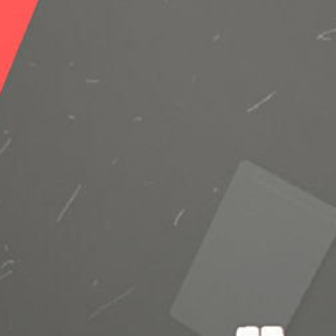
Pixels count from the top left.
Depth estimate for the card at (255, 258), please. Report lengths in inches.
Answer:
10.0in
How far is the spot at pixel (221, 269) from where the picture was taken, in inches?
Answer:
10.3in
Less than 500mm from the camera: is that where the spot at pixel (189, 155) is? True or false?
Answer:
True
